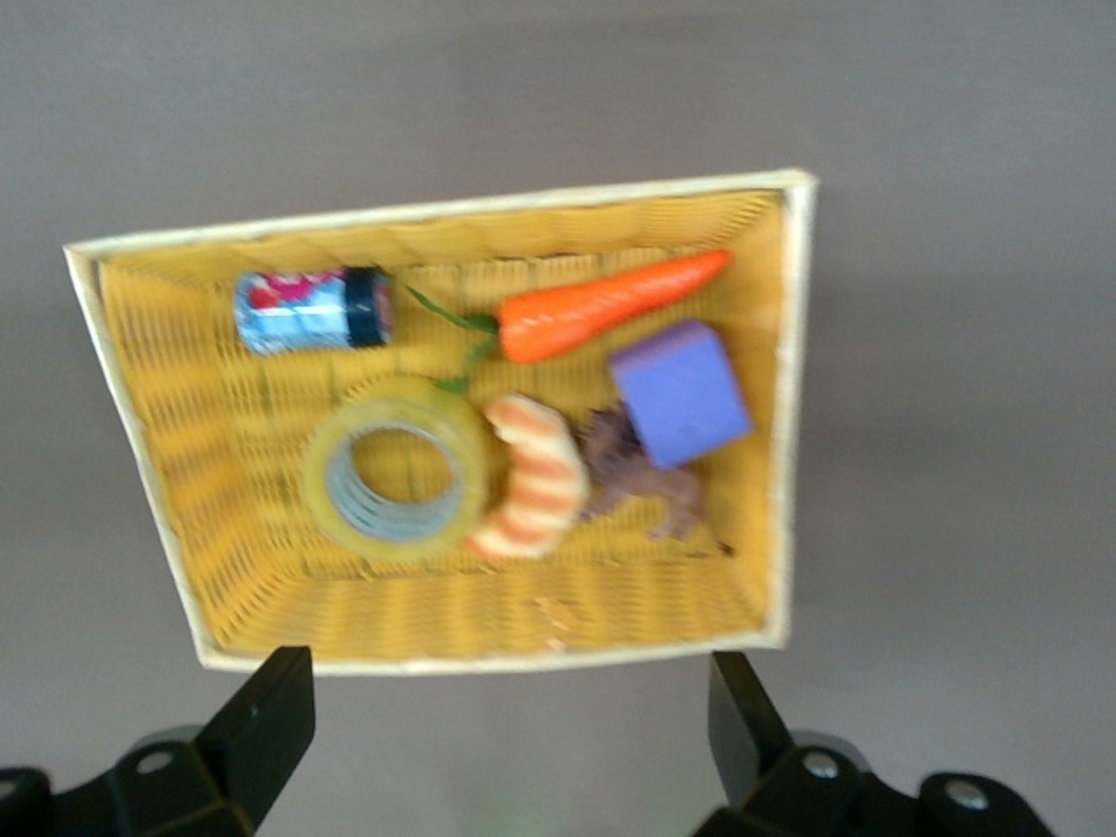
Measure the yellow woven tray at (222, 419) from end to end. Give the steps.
True size ≈ 38.5 cm
Opposite edges: (141, 471), (795, 405)
Size in pixels = √((795 - 141)² + (471 - 405)²) = 657 px
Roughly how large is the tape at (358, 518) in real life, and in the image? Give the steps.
True size ≈ 11.6 cm
Opposite edges: (394, 379), (394, 560)
Size in pixels = 560 - 379 = 181 px
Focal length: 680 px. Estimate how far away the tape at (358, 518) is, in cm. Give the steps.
Depth = focal length · true size / size in pixels = 680 · 11.6 / 181 = 43.6 cm
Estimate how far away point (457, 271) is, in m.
0.415
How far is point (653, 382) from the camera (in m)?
0.384
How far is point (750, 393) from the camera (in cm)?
40.9
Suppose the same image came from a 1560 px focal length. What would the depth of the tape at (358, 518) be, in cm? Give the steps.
Depth = focal length · true size / size in pixels = 1560 · 11.6 / 181 = 100.0 cm
